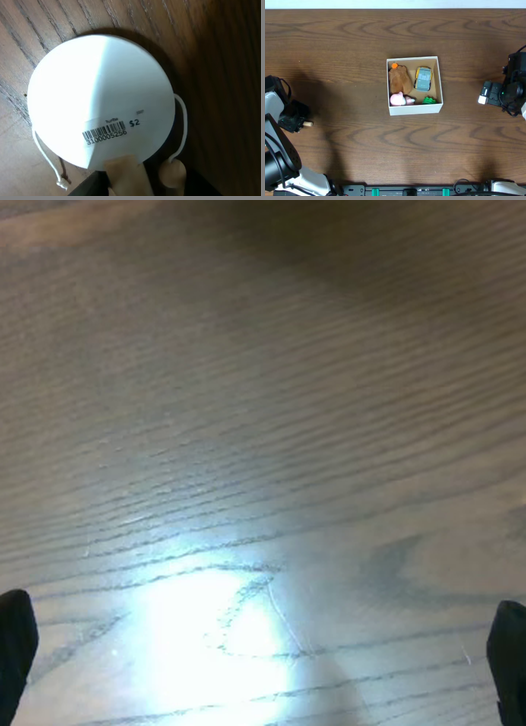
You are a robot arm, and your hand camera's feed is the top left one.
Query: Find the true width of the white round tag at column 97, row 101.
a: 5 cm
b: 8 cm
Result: a
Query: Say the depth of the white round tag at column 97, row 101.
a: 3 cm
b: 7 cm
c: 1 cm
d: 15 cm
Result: b
